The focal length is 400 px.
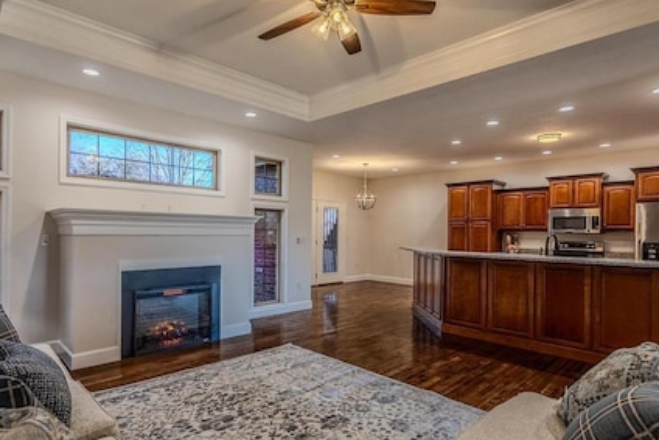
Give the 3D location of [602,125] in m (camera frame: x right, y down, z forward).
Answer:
(3.83, -1.33, 5.85)

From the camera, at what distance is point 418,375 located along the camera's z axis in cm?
360

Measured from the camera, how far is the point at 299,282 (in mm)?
6637

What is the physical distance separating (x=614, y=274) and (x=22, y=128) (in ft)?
19.9

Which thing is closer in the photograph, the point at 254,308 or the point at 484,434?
the point at 484,434

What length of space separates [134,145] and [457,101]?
3.87 meters

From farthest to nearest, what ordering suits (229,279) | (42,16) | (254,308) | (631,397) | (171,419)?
(254,308) → (229,279) → (42,16) → (171,419) → (631,397)

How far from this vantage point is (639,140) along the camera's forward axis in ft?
22.2

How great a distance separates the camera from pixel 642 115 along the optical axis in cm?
539

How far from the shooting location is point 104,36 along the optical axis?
362cm

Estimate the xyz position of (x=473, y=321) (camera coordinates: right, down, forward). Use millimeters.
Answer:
(1758, 1249, 4970)

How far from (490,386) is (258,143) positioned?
14.4 feet

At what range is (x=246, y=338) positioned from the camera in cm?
485

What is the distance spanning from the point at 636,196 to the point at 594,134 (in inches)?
59.8

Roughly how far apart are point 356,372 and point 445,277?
2158mm

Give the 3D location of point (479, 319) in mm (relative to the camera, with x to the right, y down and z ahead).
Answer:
(1815, 1217, 4922)

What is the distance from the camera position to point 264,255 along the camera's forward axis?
20.9 ft

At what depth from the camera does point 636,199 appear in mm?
6976

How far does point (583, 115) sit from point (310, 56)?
146 inches

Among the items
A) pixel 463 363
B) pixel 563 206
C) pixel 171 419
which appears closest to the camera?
pixel 171 419

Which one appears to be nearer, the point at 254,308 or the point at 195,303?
the point at 195,303

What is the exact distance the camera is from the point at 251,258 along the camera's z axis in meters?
5.37

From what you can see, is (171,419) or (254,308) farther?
(254,308)
